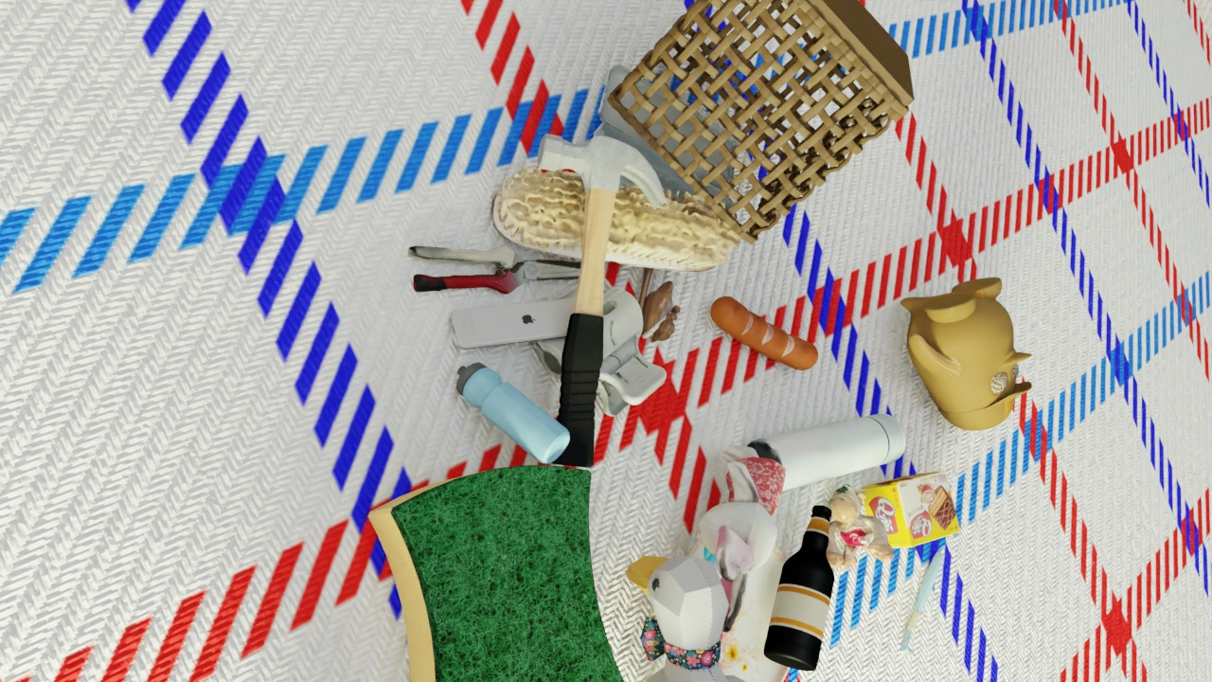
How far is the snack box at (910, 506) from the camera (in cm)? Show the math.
Opposite edges: (866, 513), (952, 493)
Physical size across the view ~ 11.5 cm
Size in the image = sqrt((952 - 866)**2 + (513 - 493)**2) = 88 px
Focal length ~ 870 px
Depth = focal length * physical size / size in the image = 870 * 11.5 / 88 = 113.7 cm
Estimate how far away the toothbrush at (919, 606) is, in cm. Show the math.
Opposite edges: (942, 547), (902, 652)
Physical size across the view ~ 14.7 cm
Size in the image = sqrt((942 - 902)**2 + (652 - 547)**2) = 112 px
Depth = focal length * physical size / size in the image = 870 * 14.7 / 112 = 114.2 cm
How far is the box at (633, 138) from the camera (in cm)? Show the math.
Opposite edges: (610, 70), (681, 197)
Physical size across the view ~ 17.6 cm
Size in the image = sqrt((681 - 610)**2 + (197 - 70)**2) = 145 px
Depth = focal length * physical size / size in the image = 870 * 17.6 / 145 = 105.6 cm
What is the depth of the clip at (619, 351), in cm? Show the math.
Opposite edges: (549, 371), (639, 305)
Physical size across the view ~ 11.9 cm
Size in the image = sqrt((639 - 549)**2 + (371 - 305)**2) = 112 px
Depth = focal length * physical size / size in the image = 870 * 11.9 / 112 = 92.4 cm
